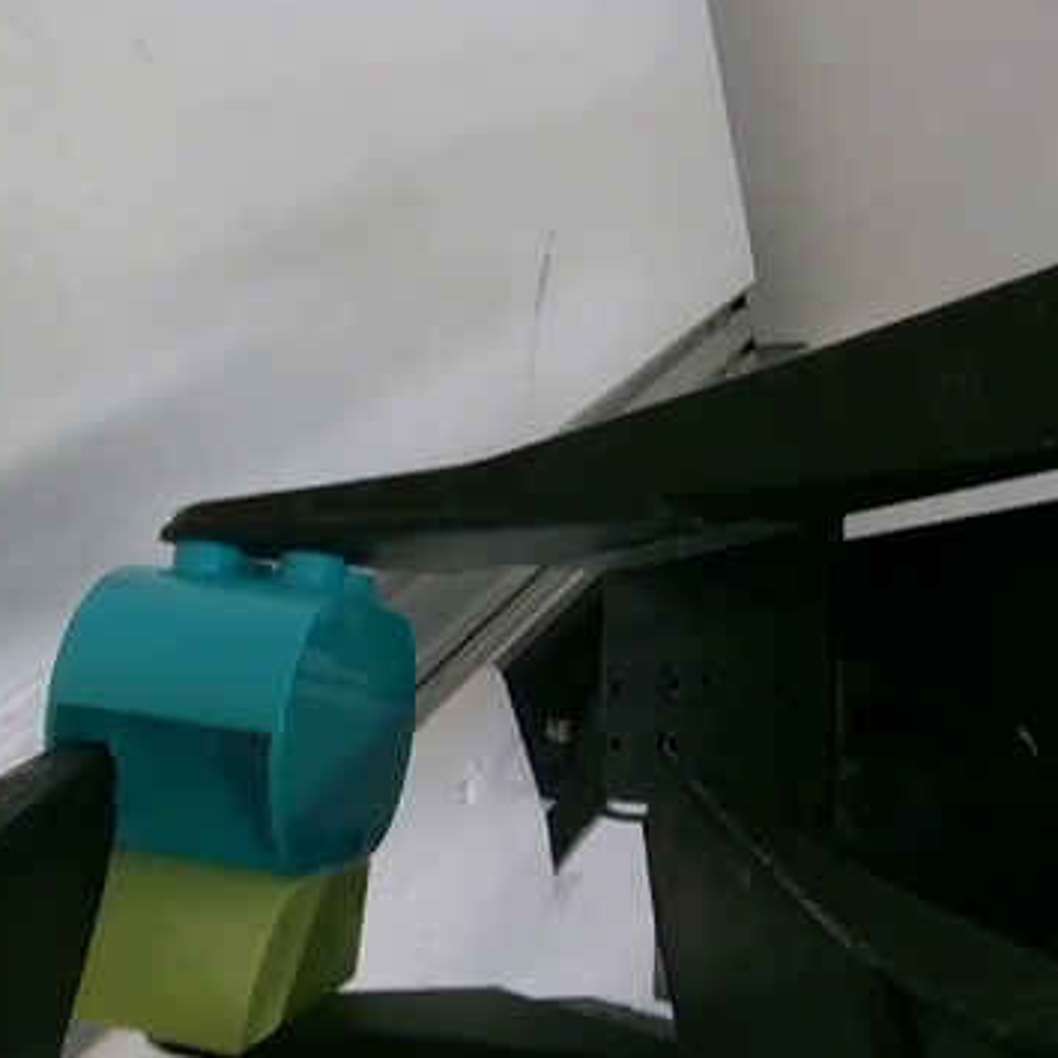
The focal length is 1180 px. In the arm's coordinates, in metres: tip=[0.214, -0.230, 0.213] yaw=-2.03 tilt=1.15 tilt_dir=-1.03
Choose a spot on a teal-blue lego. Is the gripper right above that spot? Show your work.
Teal-blue lego: at (231, 709)
Where the gripper would land: (329, 774)
Offset right in the image ≈ -0.016 m
Offset up in the image ≈ 0.009 m
Image right, in the arm's axes = (cos(yaw), sin(yaw)) = (cos(-2.03), sin(-2.03)) = (-0.443, -0.896)
Image up, in the arm's axes = (-sin(yaw), cos(yaw)) = (0.896, -0.443)
Move = offset right × image right + offset up × image up = -0.016 × (-0.443, -0.896) + 0.009 × (0.896, -0.443) = (0.015, 0.010) m
New position = tip + move = (0.214, -0.230) + (0.015, 0.010) = (0.229, -0.220) m
Distance to move = √(0.015² + 0.010²) = 0.018 m
Lined up (within 0.02 m)? 0.018 < 0.02, so yes
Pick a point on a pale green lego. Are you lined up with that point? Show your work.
Pale green lego: at (210, 945)
Where the gripper would land: (329, 774)
Offset right in the image ≈ -0.015 m
Offset up in the image ≈ -0.021 m
Image right, in the arm's axes = (cos(yaw), sin(yaw)) = (cos(-2.03), sin(-2.03)) = (-0.443, -0.896)
Image up, in the arm's axes = (-sin(yaw), cos(yaw)) = (0.896, -0.443)
Move = offset right × image right + offset up × image up = -0.015 × (-0.443, -0.896) + (-0.021) × (0.896, -0.443) = (-0.012, 0.023) m
New position = tip + move = (0.214, -0.230) + (-0.012, 0.023) = (0.202, -0.207) m
Distance to move = √((-0.012)² + 0.023²) = 0.026 m
Lined up (within 0.02 m)? 0.026 ≥ 0.02, so no
